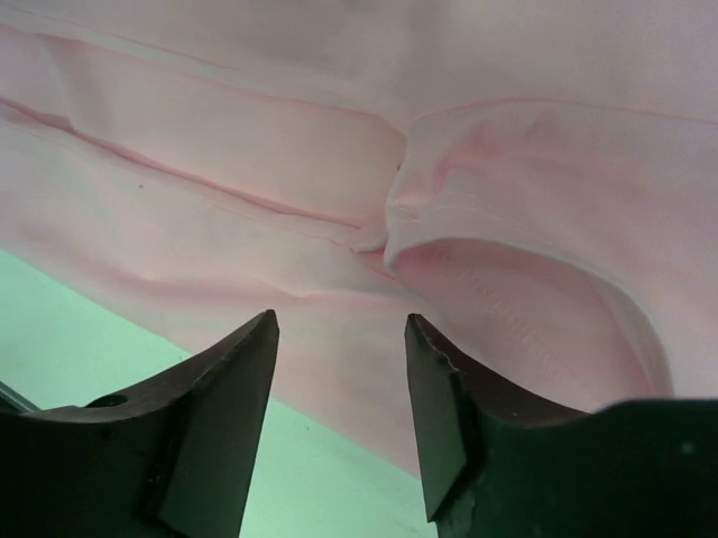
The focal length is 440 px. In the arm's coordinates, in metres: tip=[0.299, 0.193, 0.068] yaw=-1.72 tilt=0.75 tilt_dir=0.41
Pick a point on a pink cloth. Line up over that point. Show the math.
Pink cloth: at (495, 168)
Spot straight below the gripper: (397, 285)
Gap right in the image ~ 0.038 m
Gap up in the image ~ 0.050 m
Image right, in the arm's axes = (cos(yaw), sin(yaw)) = (cos(-1.72), sin(-1.72)) = (-0.149, -0.989)
Image up, in the arm's axes = (-sin(yaw), cos(yaw)) = (0.989, -0.149)
Move = gap right * image right + gap up * image up = 0.038 * (-0.149, -0.989) + 0.050 * (0.989, -0.149) = (0.044, -0.045) m
New position = tip + move = (0.299, 0.193) + (0.044, -0.045) = (0.343, 0.148) m
Distance to move = sqrt(0.044**2 + (-0.045)**2) = 0.063 m
Lined up already (within 0.02 m)? 0.063 >= 0.02, so no
